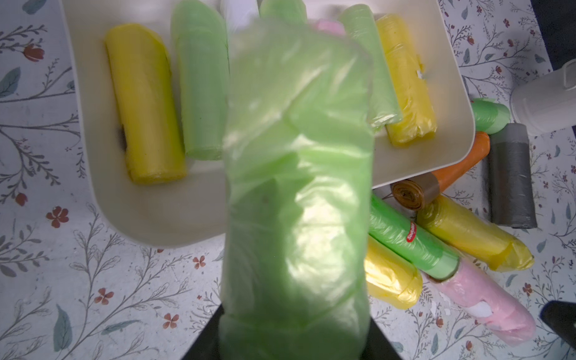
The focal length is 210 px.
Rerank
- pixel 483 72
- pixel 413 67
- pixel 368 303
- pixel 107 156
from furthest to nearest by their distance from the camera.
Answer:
1. pixel 483 72
2. pixel 413 67
3. pixel 107 156
4. pixel 368 303

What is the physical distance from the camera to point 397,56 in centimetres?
25.7

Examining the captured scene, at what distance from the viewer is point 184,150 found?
204 millimetres

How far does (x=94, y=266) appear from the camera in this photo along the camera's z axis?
193 mm

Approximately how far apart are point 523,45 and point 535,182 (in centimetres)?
25.7

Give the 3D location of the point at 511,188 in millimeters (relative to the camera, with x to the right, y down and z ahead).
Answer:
(325, 12, 302)

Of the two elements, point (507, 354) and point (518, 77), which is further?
point (518, 77)

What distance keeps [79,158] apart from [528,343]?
623mm

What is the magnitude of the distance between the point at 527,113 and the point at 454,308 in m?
0.331

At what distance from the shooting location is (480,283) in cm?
24.3

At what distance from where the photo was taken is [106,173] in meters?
0.152

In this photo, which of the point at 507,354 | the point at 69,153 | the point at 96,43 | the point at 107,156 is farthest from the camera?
the point at 507,354

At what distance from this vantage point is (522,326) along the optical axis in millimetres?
249

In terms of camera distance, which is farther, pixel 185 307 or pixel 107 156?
pixel 185 307

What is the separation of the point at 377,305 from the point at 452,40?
0.420 m

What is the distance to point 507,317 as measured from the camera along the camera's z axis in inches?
9.74

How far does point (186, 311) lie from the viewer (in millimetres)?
206

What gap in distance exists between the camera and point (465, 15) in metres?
0.377

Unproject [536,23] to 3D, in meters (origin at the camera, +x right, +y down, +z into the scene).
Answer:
(0.515, -0.304, 0.432)

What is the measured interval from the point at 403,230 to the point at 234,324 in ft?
0.732

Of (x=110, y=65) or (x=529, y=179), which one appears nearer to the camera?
(x=110, y=65)

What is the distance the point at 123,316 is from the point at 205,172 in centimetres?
14.4

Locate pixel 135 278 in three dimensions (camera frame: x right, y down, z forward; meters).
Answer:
(-0.145, 0.088, 0.199)
